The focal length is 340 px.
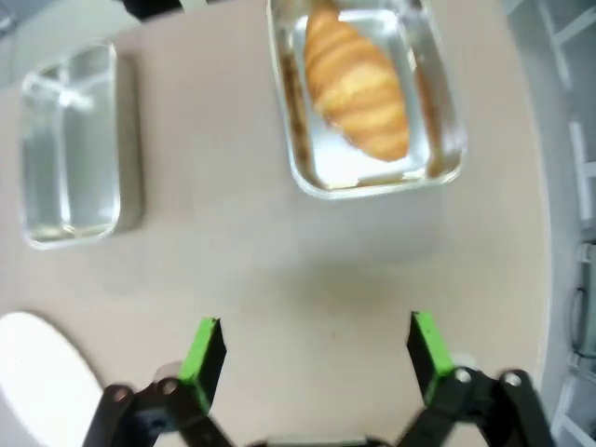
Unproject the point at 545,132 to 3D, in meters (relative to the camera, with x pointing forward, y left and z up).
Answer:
(1.036, -0.976, 0.387)

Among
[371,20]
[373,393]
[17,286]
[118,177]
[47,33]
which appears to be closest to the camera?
[118,177]

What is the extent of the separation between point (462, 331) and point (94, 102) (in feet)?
1.42

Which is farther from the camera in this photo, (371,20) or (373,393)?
(373,393)

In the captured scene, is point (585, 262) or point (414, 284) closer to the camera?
point (414, 284)

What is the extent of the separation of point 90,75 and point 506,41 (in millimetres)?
424

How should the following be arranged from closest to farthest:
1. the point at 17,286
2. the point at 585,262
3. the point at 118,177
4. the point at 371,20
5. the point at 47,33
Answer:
the point at 118,177 → the point at 371,20 → the point at 17,286 → the point at 585,262 → the point at 47,33

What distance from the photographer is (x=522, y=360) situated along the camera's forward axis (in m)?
0.28

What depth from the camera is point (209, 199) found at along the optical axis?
0.942 feet

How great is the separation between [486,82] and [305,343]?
29.6cm

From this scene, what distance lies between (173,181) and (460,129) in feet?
0.80

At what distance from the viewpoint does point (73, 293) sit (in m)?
0.31

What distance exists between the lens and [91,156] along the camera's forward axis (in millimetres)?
294

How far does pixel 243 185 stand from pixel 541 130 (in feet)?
4.28

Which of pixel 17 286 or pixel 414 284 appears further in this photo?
pixel 17 286

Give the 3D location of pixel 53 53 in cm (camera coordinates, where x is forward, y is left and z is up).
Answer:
(119.4, 123.6, 89.3)

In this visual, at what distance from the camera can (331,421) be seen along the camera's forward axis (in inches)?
11.56

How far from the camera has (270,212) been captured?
284 millimetres

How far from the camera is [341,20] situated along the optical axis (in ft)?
0.78

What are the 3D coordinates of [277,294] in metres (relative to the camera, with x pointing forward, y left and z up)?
(0.288, 0.019, -0.056)

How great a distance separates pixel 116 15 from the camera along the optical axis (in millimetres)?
1157

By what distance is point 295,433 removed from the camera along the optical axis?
0.30 metres

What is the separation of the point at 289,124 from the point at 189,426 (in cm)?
19.6
